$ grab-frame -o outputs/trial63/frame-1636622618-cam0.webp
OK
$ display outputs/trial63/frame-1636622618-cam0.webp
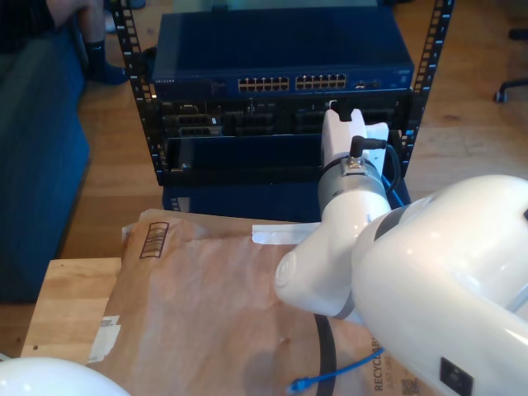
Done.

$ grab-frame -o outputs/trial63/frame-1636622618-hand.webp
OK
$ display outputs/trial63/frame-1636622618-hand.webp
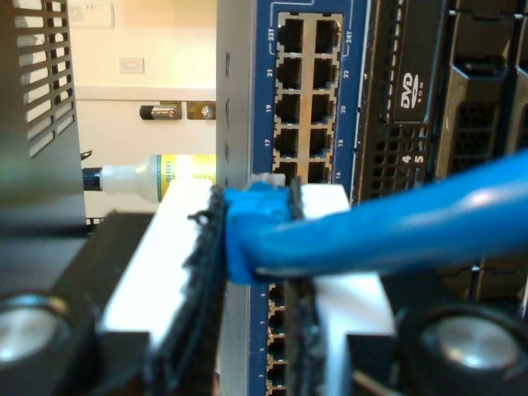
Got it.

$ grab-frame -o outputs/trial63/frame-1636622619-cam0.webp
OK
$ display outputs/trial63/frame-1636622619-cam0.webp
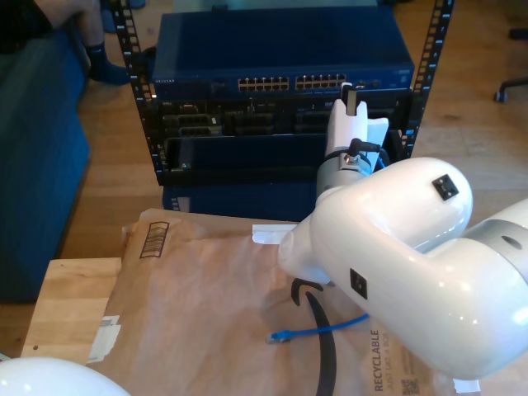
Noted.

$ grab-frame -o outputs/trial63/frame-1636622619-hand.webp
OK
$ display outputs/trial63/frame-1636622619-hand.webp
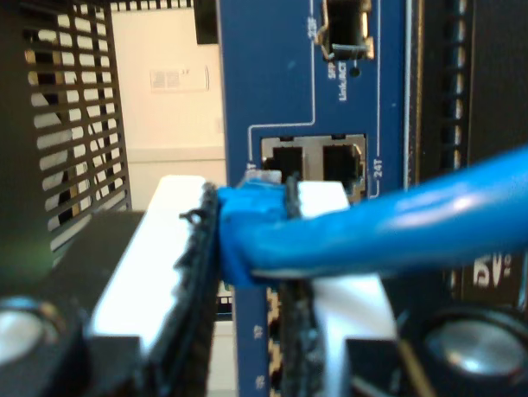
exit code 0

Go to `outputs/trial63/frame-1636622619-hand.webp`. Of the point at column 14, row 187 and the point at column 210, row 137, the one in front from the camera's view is the point at column 14, row 187.
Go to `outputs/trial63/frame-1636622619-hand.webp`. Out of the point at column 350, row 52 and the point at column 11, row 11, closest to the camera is the point at column 350, row 52.
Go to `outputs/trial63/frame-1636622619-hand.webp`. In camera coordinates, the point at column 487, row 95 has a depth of 4.6 in.
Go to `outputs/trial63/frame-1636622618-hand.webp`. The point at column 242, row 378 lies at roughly 9.8 in from the camera.
